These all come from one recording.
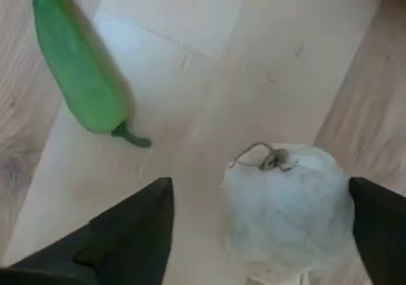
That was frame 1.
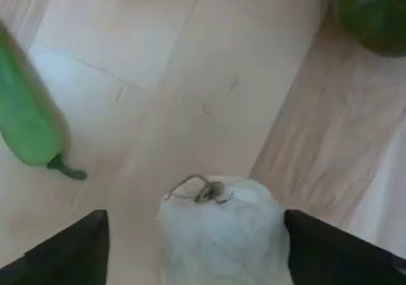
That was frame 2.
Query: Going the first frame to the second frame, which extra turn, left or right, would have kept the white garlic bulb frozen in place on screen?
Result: left
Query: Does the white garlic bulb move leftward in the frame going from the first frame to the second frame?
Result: yes
